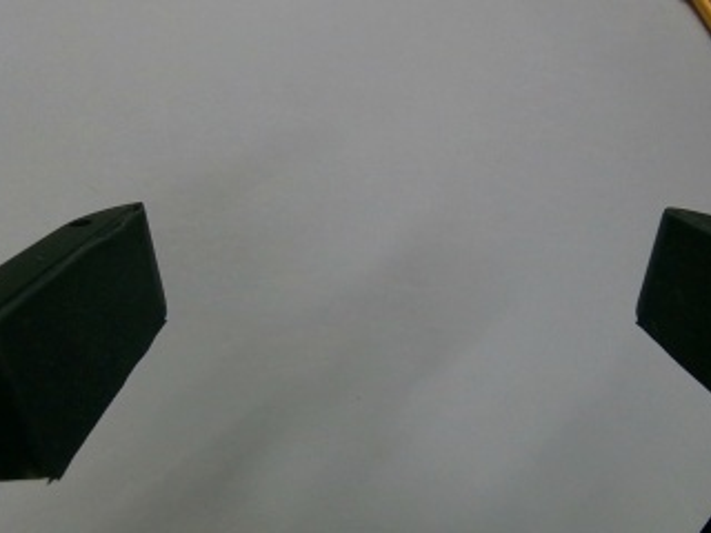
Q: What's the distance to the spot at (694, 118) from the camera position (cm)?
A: Approximately 23.8 centimeters.
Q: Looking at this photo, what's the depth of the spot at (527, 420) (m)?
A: Its depth is about 0.164 meters.
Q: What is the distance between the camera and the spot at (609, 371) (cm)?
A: Somewhere near 17.5 centimeters.
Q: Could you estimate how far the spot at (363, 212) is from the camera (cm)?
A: I'd estimate 19.4 centimeters.
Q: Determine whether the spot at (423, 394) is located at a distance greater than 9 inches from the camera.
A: No
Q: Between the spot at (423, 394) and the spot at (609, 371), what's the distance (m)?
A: That's roughly 0.072 meters.
